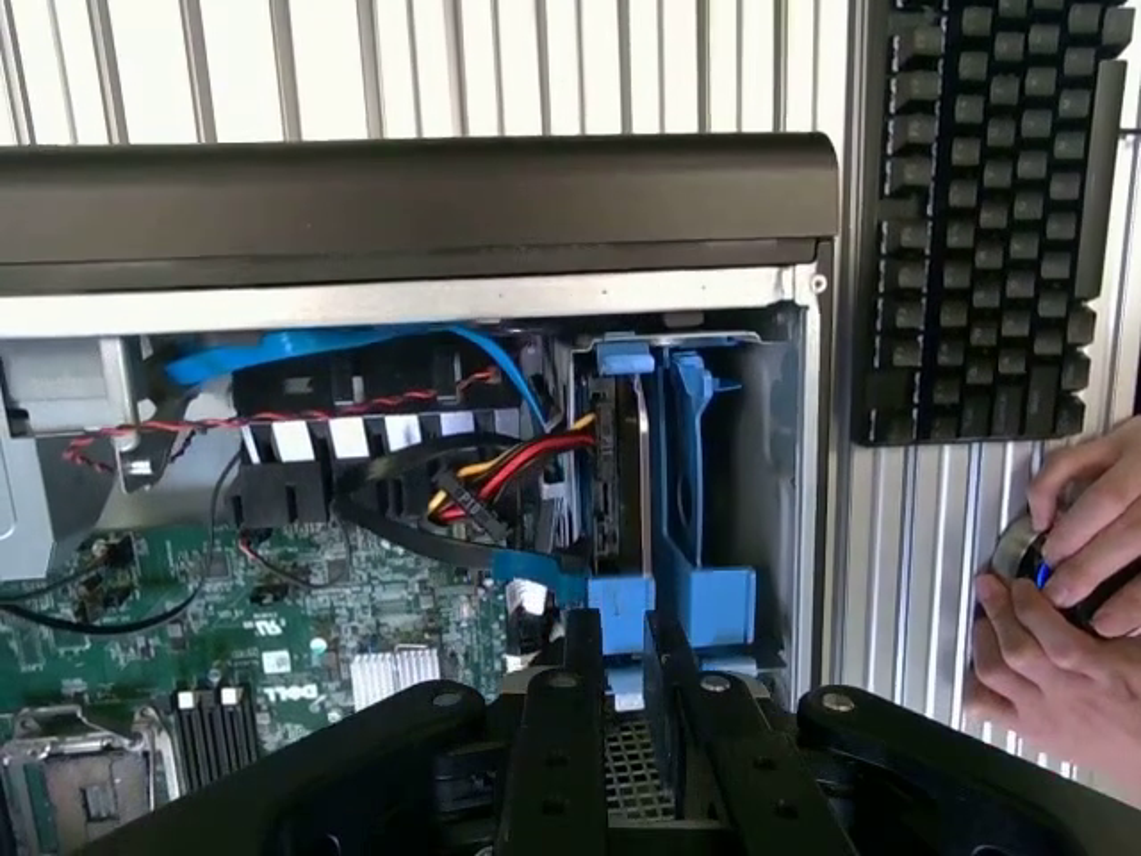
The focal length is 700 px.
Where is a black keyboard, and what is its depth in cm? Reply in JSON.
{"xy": [995, 97], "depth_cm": 32.9}
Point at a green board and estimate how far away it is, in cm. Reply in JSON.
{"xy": [389, 598], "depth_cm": 36.1}
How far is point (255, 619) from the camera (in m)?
0.355
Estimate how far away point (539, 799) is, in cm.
7.5
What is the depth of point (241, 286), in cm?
18.4
